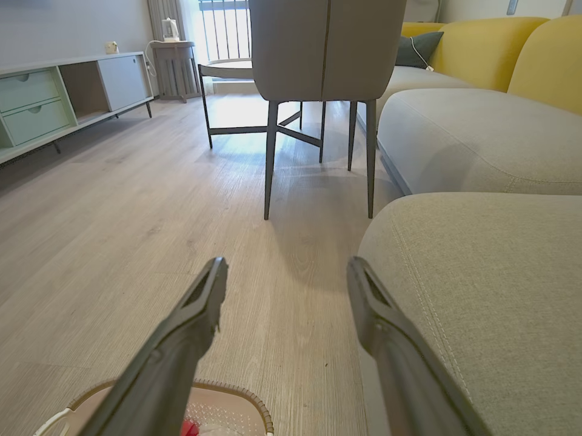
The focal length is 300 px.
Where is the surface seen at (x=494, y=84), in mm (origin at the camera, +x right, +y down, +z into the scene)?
(1072, -706, 1568)

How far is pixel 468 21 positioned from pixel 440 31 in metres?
0.306

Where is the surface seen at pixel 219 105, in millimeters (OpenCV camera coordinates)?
(-708, -1121, 2936)

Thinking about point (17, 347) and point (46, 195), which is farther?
point (46, 195)

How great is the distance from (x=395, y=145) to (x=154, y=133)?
5.583ft

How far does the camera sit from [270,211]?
113.5 centimetres

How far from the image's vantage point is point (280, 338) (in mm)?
661

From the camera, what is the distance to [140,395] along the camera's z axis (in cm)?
6.1

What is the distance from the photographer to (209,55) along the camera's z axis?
3452 millimetres

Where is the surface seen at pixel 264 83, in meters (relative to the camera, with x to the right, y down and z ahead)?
(-0.081, -0.411, 0.905)

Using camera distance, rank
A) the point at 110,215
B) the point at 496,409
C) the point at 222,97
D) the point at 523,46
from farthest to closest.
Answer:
the point at 222,97 > the point at 523,46 > the point at 110,215 > the point at 496,409

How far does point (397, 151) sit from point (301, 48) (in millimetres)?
593

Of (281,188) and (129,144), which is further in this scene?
(129,144)

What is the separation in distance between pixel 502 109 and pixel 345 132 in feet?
3.722

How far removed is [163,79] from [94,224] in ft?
8.742

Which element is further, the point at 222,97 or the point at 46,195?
the point at 222,97

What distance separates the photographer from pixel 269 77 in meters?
0.878

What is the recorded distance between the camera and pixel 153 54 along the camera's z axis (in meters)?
3.036

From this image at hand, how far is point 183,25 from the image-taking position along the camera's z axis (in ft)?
10.367

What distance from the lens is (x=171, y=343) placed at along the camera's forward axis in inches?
2.89

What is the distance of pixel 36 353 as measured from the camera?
0.634 meters

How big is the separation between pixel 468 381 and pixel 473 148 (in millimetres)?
631

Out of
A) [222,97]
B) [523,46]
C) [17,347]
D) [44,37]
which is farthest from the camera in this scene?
[222,97]
